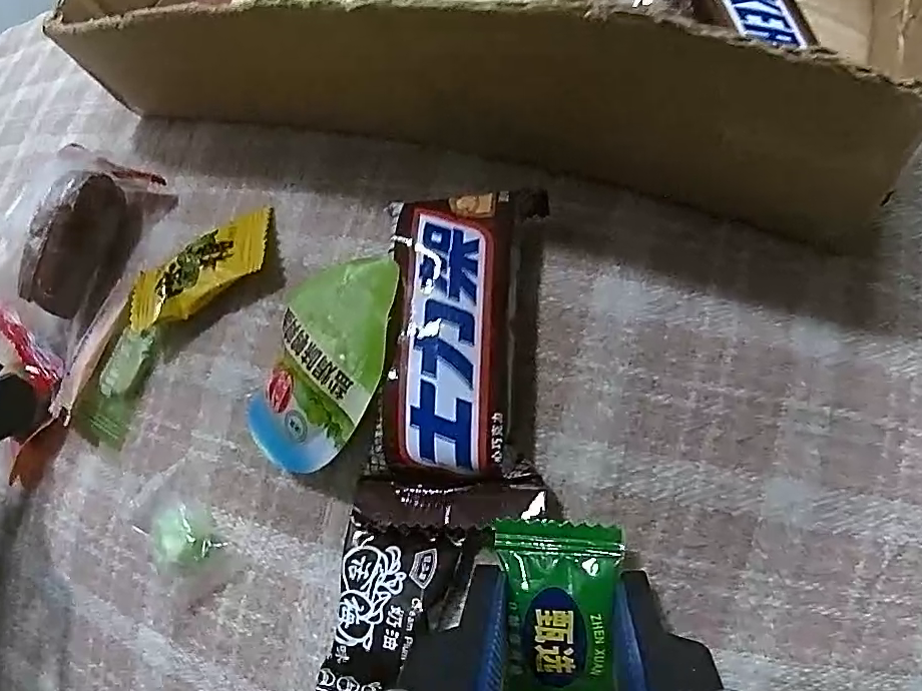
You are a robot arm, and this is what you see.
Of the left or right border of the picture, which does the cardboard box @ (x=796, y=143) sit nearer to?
right
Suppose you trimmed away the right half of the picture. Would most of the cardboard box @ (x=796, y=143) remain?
no
